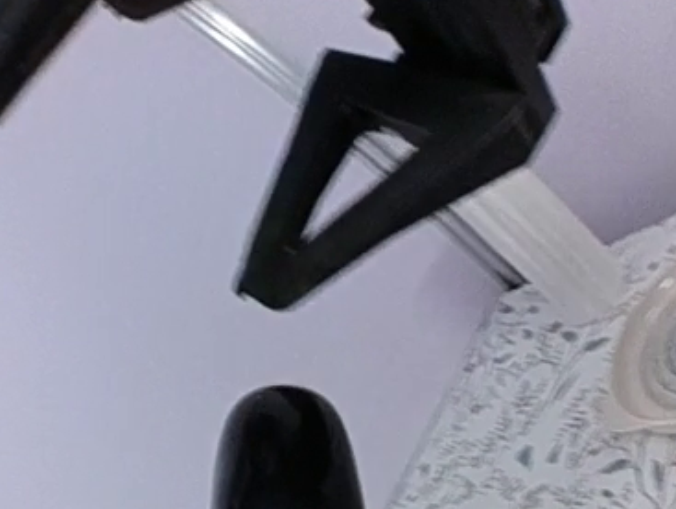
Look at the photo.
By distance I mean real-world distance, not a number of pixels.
For the log: distance between the point at <48, 508> and the point at <172, 423>? Roughly is fine. Tell me briefly. -> Roughly 16 cm.
Estimate the distance that separates the point at <422, 399> and the point at <85, 91>. Roughly is fine. Tell me briefly. -> Looks like 56 cm.
Find the depth of the point at <581, 500>. Roughly is fine. Tell me briefly. -> Its depth is about 44 cm.
between the point at <172, 423> and the point at <244, 19> which is further from camera
Tell me briefly. -> The more distant is the point at <244, 19>.
Find the depth of the point at <85, 91>. Roughly is fine. Tell me briefly. -> Roughly 70 cm.
